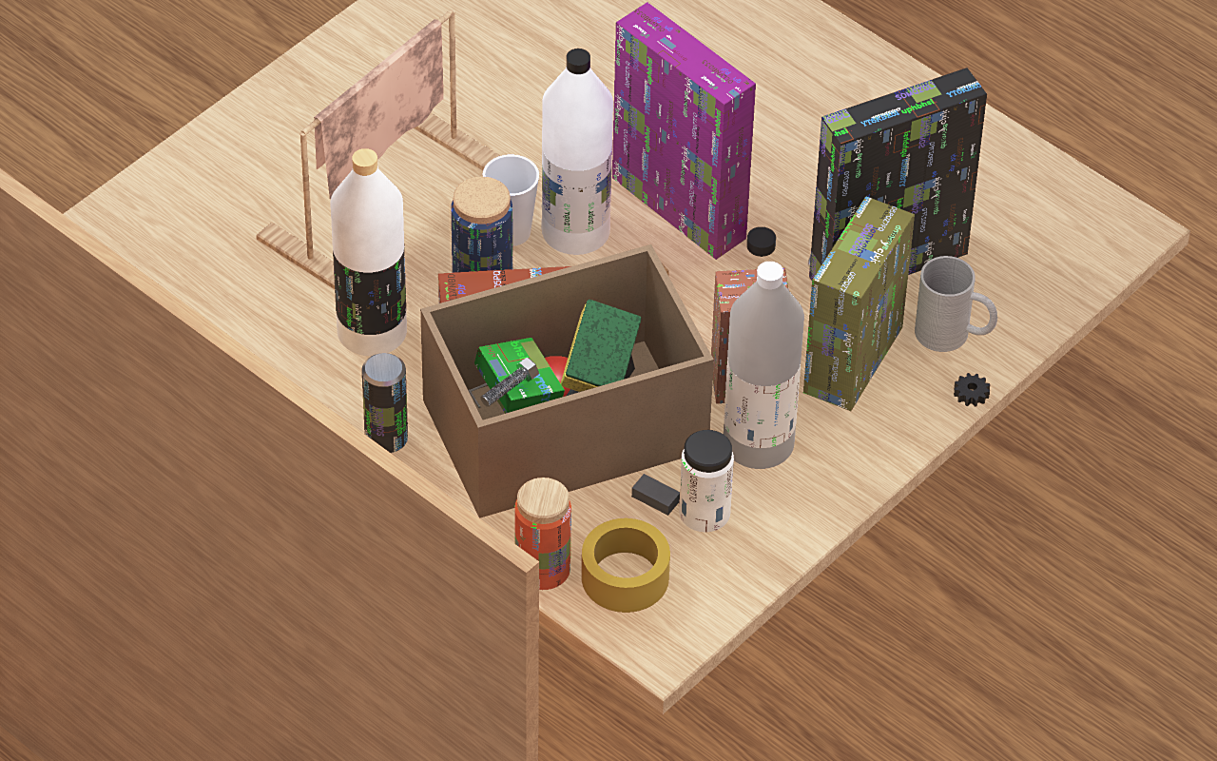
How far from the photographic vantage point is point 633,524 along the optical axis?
4.866m

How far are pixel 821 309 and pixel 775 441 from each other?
0.558 ft

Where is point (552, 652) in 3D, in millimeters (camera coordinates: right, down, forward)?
(-77, 378, 5689)

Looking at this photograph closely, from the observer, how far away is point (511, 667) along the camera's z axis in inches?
173.94

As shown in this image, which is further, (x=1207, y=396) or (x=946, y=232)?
(x=1207, y=396)

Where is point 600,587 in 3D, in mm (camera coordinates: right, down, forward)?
(-10, 244, 4819)

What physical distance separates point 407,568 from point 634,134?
942 mm

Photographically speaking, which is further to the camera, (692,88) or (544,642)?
(544,642)

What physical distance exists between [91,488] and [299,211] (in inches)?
20.97

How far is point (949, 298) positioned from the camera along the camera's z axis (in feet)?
16.534

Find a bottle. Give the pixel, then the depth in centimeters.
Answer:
(369,259), 496.1 centimeters

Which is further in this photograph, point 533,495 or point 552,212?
point 552,212

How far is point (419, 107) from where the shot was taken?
5.192 m

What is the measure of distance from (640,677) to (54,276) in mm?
824

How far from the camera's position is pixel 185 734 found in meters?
5.156

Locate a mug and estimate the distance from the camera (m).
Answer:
(948, 304), 5.049 m

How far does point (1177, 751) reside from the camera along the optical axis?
5.595 metres

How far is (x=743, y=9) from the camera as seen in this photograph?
5511 millimetres

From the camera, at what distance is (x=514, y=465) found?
192.15 inches
